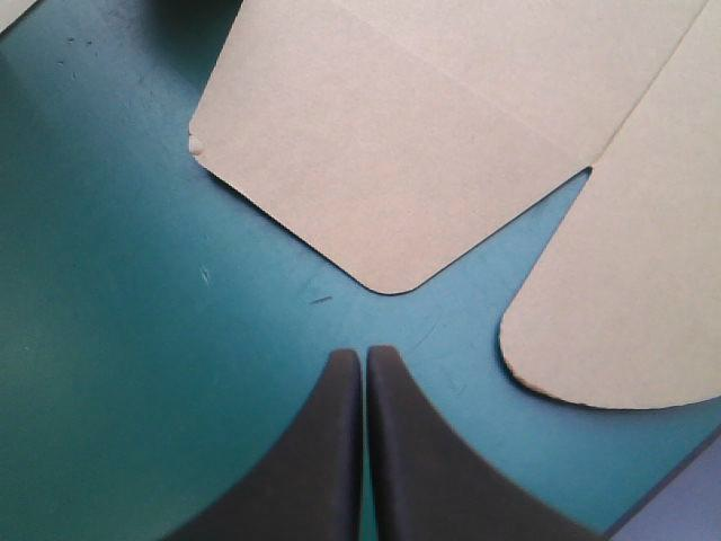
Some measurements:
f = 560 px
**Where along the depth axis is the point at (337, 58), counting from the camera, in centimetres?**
Around 27.2 cm.

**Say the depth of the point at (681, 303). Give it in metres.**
Approximately 0.223 m.

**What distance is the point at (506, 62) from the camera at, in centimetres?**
That's 26.4 cm.

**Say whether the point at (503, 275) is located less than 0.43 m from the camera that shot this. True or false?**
True

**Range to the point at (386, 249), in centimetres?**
23.9 cm.

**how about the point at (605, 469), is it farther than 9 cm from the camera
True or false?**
True

